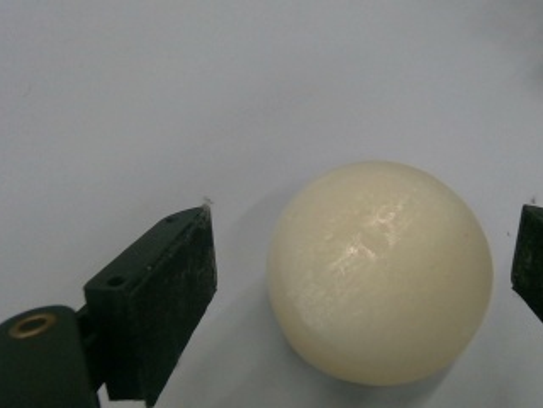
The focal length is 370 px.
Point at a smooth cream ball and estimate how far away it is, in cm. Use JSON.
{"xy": [382, 269], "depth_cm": 9.9}
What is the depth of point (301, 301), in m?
0.099
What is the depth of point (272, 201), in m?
0.148
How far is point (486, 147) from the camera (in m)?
0.164
